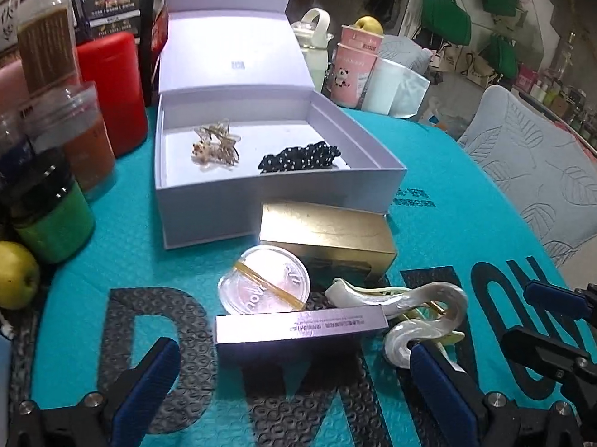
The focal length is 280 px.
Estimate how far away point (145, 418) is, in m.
0.071
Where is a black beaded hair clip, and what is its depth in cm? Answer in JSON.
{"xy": [317, 157], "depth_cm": 29.4}
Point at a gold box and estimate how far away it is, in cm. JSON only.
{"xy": [335, 238], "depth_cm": 19.1}
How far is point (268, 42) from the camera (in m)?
0.343
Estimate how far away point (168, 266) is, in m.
0.197
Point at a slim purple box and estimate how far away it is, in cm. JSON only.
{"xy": [265, 336], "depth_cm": 12.5}
